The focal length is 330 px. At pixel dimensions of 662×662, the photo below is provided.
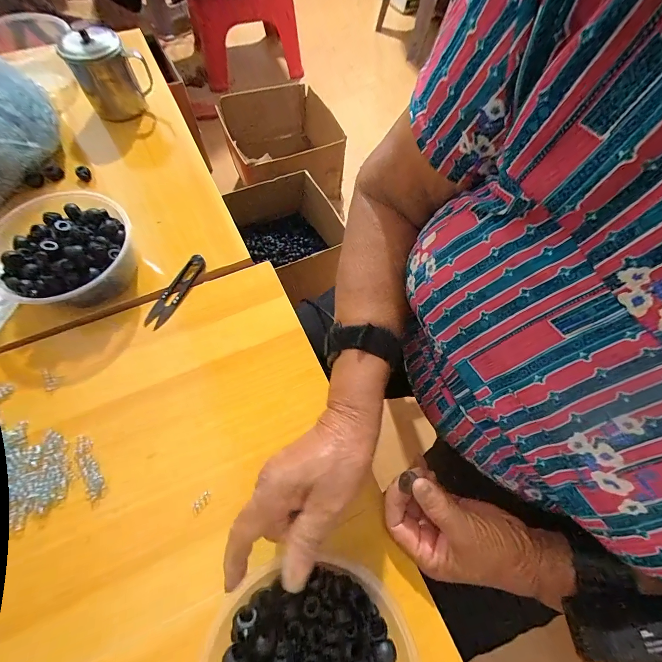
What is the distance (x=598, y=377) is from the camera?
17.6cm

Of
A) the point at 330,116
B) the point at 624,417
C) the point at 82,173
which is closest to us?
the point at 624,417

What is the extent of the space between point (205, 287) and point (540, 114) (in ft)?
1.128

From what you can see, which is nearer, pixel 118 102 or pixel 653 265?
pixel 653 265

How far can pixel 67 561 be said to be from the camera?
27.3 centimetres

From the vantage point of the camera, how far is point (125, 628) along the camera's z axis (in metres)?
0.259

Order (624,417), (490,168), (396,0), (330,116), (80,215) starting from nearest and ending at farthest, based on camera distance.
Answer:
(624,417) → (490,168) → (80,215) → (330,116) → (396,0)

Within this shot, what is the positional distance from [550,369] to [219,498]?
0.935 ft

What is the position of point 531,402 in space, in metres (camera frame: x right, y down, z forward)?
(0.124, 0.044, 0.200)

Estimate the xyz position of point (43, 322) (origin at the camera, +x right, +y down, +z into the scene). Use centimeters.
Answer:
(-31.4, -0.9, 35.6)

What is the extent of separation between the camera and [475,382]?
0.235 meters

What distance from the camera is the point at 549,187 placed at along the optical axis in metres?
0.159

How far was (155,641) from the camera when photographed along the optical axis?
25.6cm

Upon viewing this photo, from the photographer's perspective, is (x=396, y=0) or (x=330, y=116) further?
(x=396, y=0)

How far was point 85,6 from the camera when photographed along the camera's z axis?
127.9 centimetres

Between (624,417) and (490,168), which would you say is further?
(490,168)

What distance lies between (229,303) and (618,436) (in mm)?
354

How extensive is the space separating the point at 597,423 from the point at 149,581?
0.351m

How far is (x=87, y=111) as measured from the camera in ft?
1.682

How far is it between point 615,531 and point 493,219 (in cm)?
19.6

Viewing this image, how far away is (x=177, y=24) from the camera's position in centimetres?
144.4

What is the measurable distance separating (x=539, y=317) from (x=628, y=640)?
0.668 ft

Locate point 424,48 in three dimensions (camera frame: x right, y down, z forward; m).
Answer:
(0.424, -1.277, 1.470)
